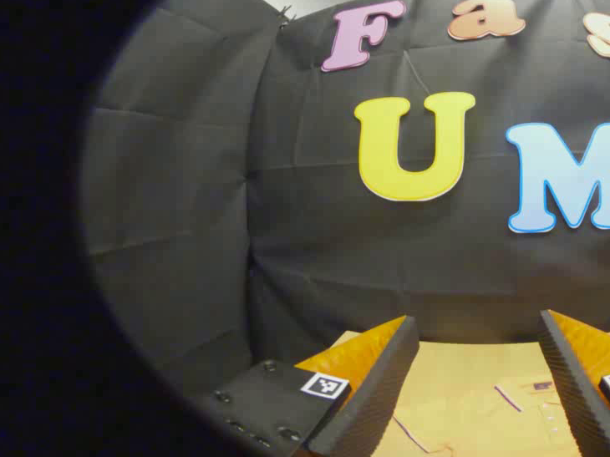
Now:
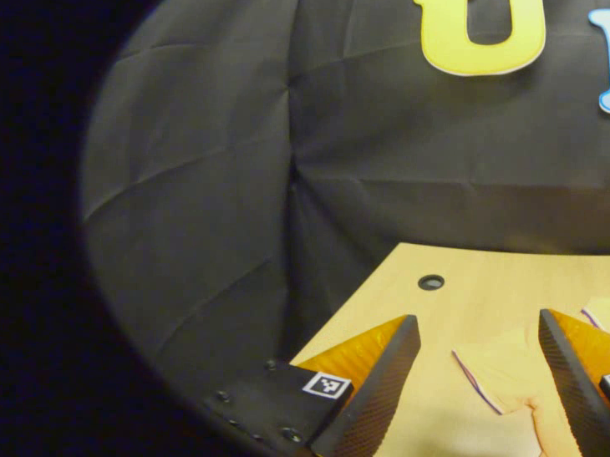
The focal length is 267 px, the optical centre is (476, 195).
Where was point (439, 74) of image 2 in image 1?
[374, 196]
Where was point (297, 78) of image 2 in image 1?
[254, 173]
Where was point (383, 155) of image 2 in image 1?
[329, 260]
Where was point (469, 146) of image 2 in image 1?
[398, 259]
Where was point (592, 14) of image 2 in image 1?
[510, 132]
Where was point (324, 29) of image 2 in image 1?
[281, 128]
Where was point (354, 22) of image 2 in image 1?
[306, 127]
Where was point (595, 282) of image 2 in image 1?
[509, 367]
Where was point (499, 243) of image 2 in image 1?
[429, 336]
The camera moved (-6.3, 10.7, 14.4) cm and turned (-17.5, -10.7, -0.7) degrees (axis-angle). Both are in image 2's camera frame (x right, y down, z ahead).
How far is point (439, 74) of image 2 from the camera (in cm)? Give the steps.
Same point in image 1: (374, 196)
Lens distortion: too large to triangulate
Depth by eye ~ 59.4 cm
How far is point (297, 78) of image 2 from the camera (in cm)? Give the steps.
Same point in image 1: (254, 173)
Lens distortion: too large to triangulate
Depth by eye ~ 67.4 cm
